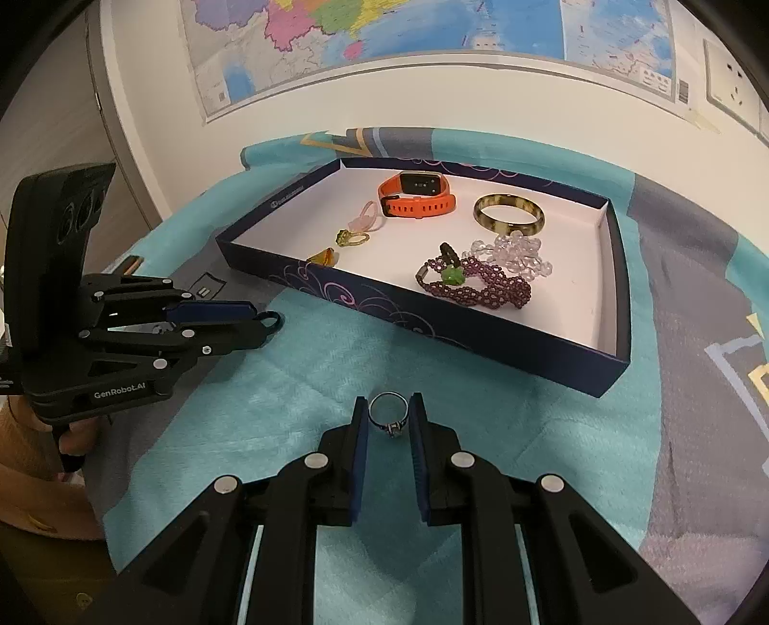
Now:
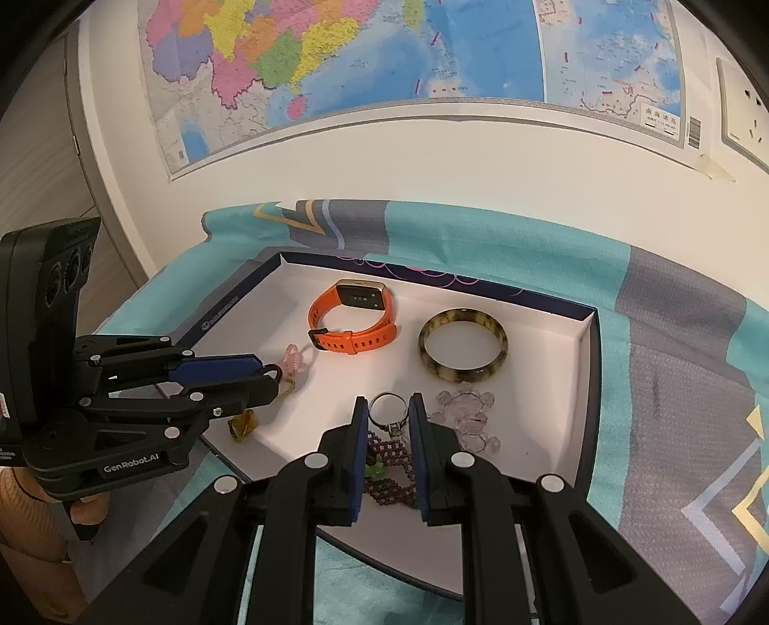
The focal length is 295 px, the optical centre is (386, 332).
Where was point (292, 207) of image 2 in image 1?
[342, 134]
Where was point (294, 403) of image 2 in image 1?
[367, 250]
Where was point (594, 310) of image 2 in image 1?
[608, 200]
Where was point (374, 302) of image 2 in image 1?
[432, 188]
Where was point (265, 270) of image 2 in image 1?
[325, 171]
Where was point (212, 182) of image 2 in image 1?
[256, 119]
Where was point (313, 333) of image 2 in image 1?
[385, 199]
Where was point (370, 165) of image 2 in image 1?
[420, 99]
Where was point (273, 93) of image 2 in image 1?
[331, 37]
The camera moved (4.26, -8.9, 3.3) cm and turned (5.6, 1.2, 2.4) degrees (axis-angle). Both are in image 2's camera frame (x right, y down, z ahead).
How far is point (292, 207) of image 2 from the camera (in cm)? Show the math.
Match in image 1: (342, 134)
Lens distortion: too large to triangulate
Depth ~ 36.6 cm
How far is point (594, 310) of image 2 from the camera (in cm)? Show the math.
Match in image 1: (608, 200)
Lens distortion: too large to triangulate
Depth ~ 16.4 cm
